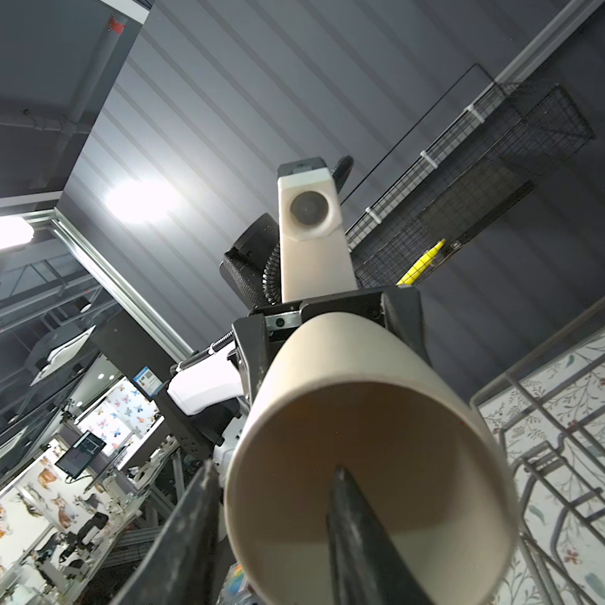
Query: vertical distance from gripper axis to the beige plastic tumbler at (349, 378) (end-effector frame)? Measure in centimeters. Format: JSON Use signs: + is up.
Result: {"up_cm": 3.2}
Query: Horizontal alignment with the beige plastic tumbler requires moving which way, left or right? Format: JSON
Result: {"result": "right"}
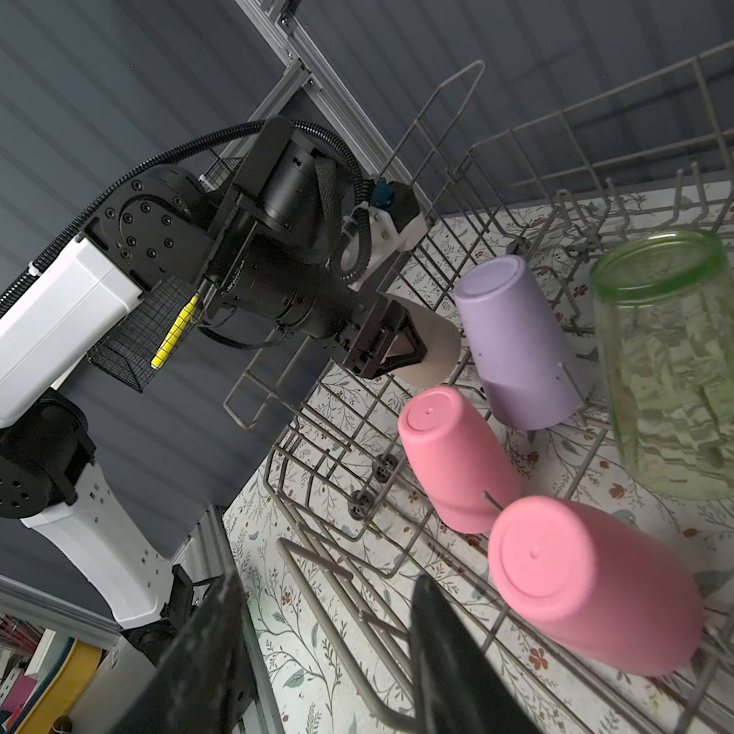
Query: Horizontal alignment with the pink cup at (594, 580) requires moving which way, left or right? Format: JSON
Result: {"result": "right"}
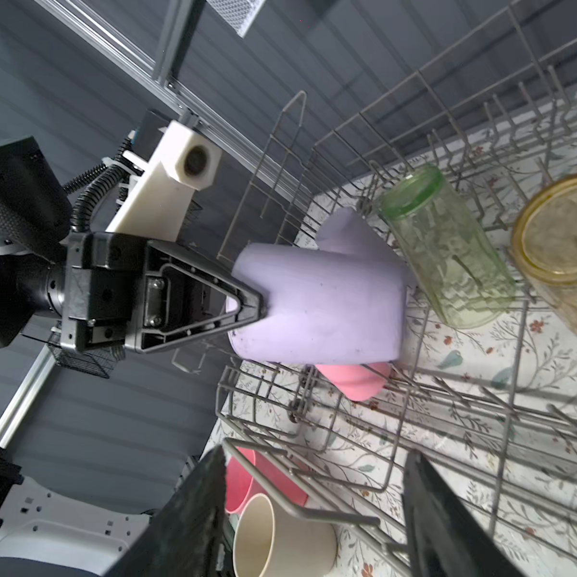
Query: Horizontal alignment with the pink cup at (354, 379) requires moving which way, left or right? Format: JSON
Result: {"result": "right"}
